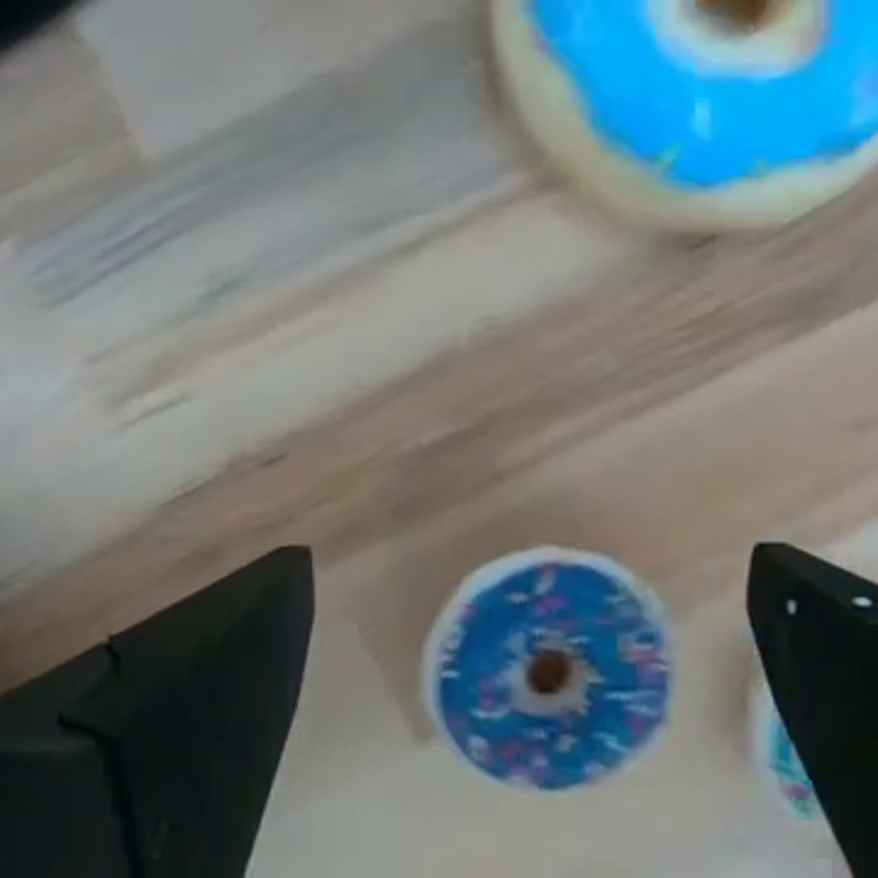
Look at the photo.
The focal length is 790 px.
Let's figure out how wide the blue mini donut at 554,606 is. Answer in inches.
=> The blue mini donut at 554,606: about 1.9 in.
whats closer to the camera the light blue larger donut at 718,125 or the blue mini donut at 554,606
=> The light blue larger donut, I think.
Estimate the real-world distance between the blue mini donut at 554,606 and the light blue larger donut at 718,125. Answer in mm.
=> Roughly 91 mm.
